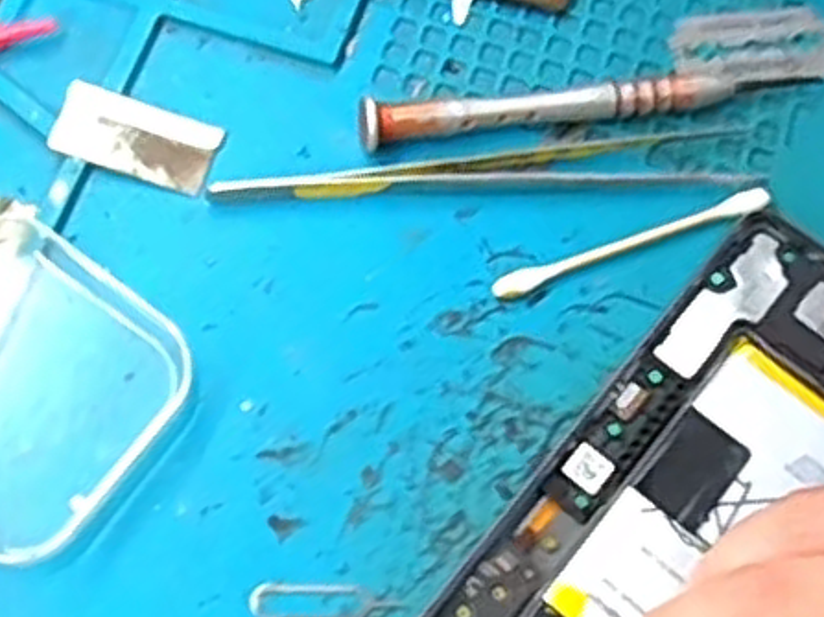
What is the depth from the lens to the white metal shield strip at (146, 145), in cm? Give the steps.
Edges: (58, 113), (211, 166)
True span parallel to the image plane ≈ 4.0 cm
Span in the image = √((211 − 58)² + (166 − 113)²) = 162 px
Focal length ≈ 1100 px
Distance from the camera = focal length × true span ÷ span in the image = 1100 × 4.0 ÷ 162 = 27.2 cm
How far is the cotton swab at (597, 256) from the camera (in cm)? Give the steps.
Edges: (490, 293), (769, 196)
True span parallel to the image plane ≈ 7.1 cm
Span in the image = √((769 − 490)² + (293 − 196)²) = 295 px
Distance from the camera = focal length × true span ÷ span in the image = 1100 × 7.1 ÷ 295 = 26.5 cm
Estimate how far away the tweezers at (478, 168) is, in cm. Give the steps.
Edges: (207, 193), (745, 175)
True span parallel to the image plane ≈ 13.3 cm
Span in the image = √((745 − 207)² + (193 − 175)²) = 538 px
Distance from the camera = focal length × true span ÷ span in the image = 1100 × 13.3 ÷ 538 = 27.2 cm
